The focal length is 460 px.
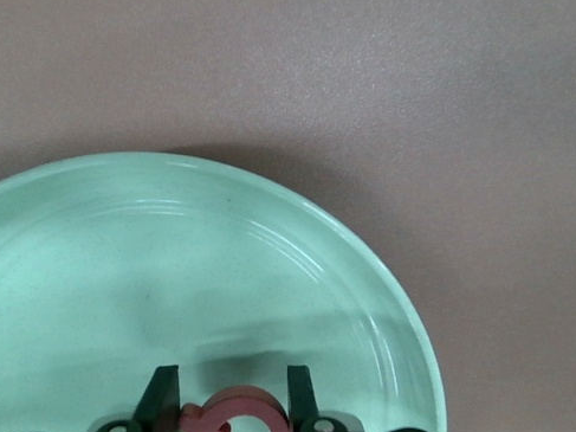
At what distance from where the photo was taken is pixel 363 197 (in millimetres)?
164

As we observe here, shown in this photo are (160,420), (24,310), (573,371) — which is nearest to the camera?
(160,420)

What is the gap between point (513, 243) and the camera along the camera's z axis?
0.17 meters

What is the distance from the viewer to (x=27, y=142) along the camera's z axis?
0.506 feet

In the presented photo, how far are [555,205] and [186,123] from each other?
0.13 m

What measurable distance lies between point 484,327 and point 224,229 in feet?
0.34

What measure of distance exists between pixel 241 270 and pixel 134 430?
0.07 metres

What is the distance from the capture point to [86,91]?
0.15 m

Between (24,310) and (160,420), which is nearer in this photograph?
(160,420)

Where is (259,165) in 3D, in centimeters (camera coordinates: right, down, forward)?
(-1.0, -1.8, 16.1)

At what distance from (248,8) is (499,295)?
0.14 meters

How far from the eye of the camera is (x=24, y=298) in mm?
159

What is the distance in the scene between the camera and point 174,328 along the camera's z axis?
16.5 cm

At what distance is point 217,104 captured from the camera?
0.512 ft

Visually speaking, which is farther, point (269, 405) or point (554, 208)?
point (554, 208)

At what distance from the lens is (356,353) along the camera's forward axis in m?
0.17

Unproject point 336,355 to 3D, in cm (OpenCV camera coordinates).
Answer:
(1.8, 5.1, 16.8)

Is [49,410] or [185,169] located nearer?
[185,169]

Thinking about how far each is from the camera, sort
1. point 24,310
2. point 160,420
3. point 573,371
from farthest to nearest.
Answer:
point 573,371
point 24,310
point 160,420

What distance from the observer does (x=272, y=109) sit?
6.20 inches

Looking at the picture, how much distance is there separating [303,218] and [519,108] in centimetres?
8.5

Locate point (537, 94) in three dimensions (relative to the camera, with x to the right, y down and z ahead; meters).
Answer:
(0.085, -0.042, 0.162)

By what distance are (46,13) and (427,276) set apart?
16.1 cm
